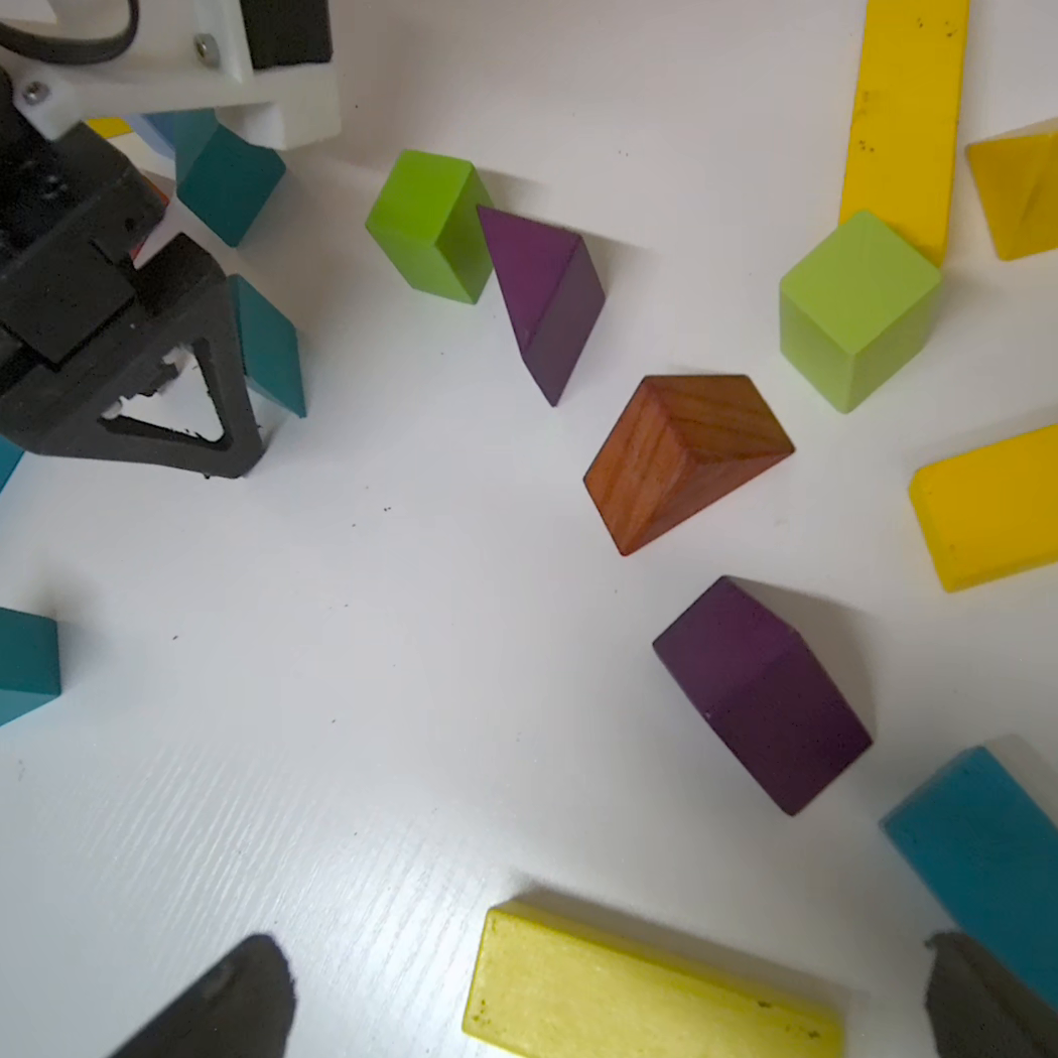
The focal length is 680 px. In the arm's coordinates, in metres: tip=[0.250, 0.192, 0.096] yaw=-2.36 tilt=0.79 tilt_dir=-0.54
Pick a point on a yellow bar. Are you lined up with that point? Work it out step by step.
Yellow bar: pixel (649, 1038)
Going straight down, the gripper lands at: (681, 901)
Gap right in the image ≈ -0.007 m
Gap up in the image ≈ -0.027 m
Image right, in the arm's axes = (cos(yaw), sin(yaw)) = (cos(-2.36), sin(-2.36)) = (-0.710, -0.704)
Image up, in the arm's axes = (-sin(yaw), cos(yaw)) = (0.704, -0.710)
Move = gap right · image right + gap up · image up = -0.007 · (-0.710, -0.704) + (-0.027) · (0.704, -0.710) = (-0.014, 0.024) m
New position = tip + move = (0.250, 0.192) + (-0.014, 0.024) = (0.236, 0.216) m
Distance to move = √((-0.014)² + 0.024²) = 0.028 m
Lined up (within 0.02 m)? 0.028 ≥ 0.02, so no
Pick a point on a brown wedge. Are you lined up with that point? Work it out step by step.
Brown wedge: pixel (679, 456)
Going straight down, the gripper lands at: (681, 901)
Gap right in the image ≈ 0.006 m
Gap up in the image ≈ 0.104 m
Image right, in the arm's axes = (cos(yaw), sin(yaw)) = (cos(-2.36), sin(-2.36)) = (-0.710, -0.704)
Image up, in the arm's axes = (-sin(yaw), cos(yaw)) = (0.704, -0.710)
Move = gap right · image right + gap up · image up = 0.006 · (-0.710, -0.704) + 0.104 · (0.704, -0.710) = (0.069, -0.078) m
New position = tip + move = (0.250, 0.192) + (0.069, -0.078) = (0.319, 0.114) m
Distance to move = √(0.069² + (-0.078)²) = 0.104 m
Lined up (within 0.02 m)? 0.104 ≥ 0.02, so no
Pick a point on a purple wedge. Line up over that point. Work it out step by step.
Purple wedge: pixel (761, 691)
Going straight down, the gripper lands at: (681, 901)
Gap right in the image ≈ 0.023 m
Gap up in the image ≈ 0.047 m
Image right, in the arm's axes = (cos(yaw), sin(yaw)) = (cos(-2.36), sin(-2.36)) = (-0.710, -0.704)
Image up, in the arm's axes = (-sin(yaw), cos(yaw)) = (0.704, -0.710)
Move = gap right · image right + gap up · image up = 0.023 · (-0.710, -0.704) + 0.047 · (0.704, -0.710) = (0.017, -0.050) m
New position = tip + move = (0.250, 0.192) + (0.017, -0.050) = (0.267, 0.142) m
Distance to move = √(0.017² + (-0.050)²) = 0.053 m
Already lined up (within 0.02 m)? 0.053 ≥ 0.02, so no
